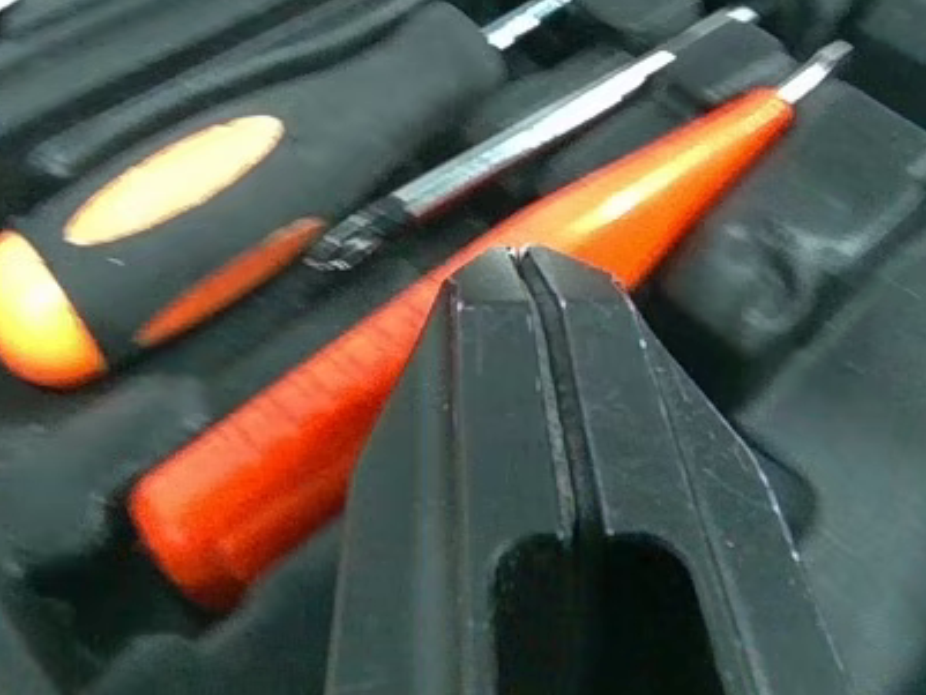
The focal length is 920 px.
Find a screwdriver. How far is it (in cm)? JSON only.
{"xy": [202, 211], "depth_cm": 11.2}
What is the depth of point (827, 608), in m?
0.100
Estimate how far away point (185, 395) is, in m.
0.099
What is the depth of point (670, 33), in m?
0.146
